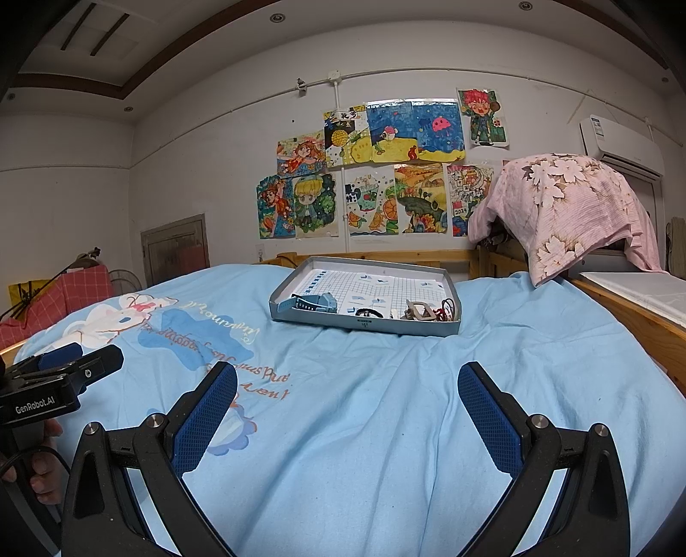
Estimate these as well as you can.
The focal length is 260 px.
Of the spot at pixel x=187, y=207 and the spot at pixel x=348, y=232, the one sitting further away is the spot at pixel x=187, y=207.
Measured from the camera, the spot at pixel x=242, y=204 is 1.53m away.
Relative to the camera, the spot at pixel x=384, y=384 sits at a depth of 0.29m.
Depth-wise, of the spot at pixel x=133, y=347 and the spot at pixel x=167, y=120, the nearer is the spot at pixel x=133, y=347.
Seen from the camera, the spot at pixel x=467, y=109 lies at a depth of 1.06m.
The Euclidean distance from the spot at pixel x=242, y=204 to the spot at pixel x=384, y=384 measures 1.56m.
